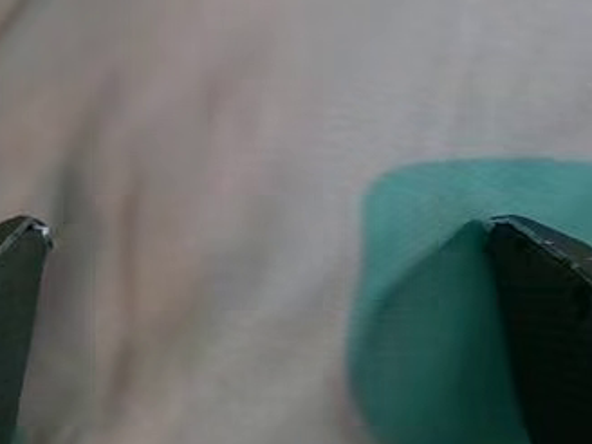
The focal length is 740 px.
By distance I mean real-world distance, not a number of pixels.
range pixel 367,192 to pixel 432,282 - 0.016 metres
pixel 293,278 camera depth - 0.108 metres
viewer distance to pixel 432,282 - 0.113 metres
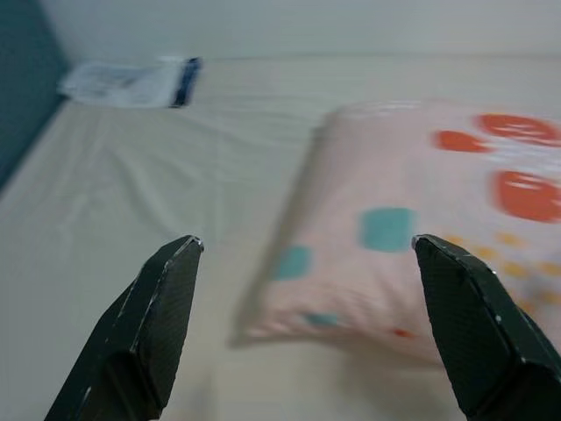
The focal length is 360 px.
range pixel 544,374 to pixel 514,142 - 0.421 metres
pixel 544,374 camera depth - 0.063 metres
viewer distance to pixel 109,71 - 0.907 metres
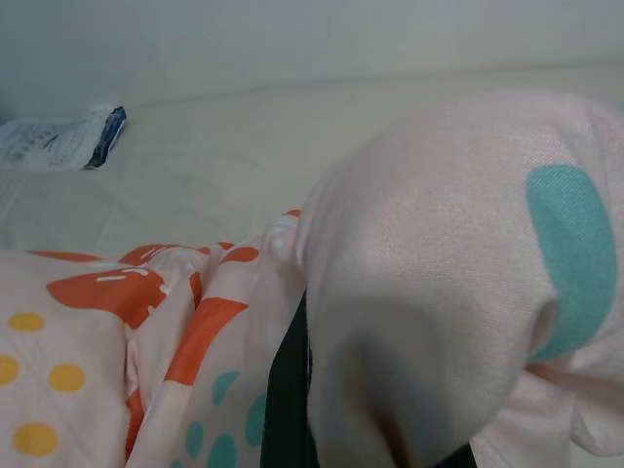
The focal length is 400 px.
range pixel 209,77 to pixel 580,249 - 0.925 metres
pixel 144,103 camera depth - 0.922 metres
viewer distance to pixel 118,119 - 0.872 metres
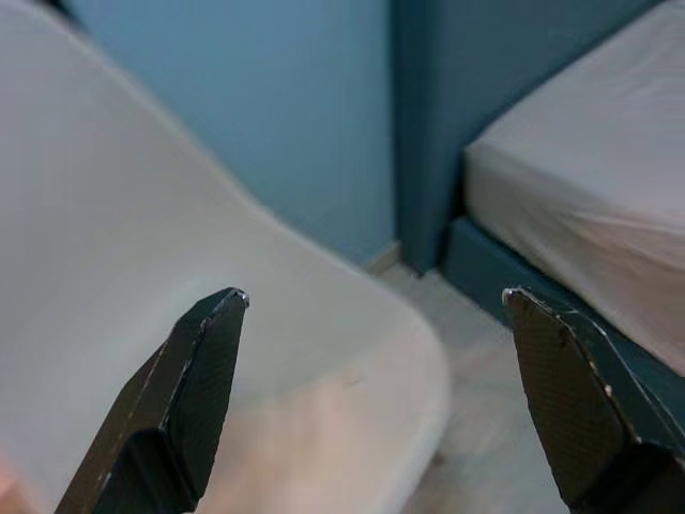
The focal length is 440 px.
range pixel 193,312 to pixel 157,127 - 0.447 metres
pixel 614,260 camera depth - 0.619 metres
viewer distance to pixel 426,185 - 0.826 metres
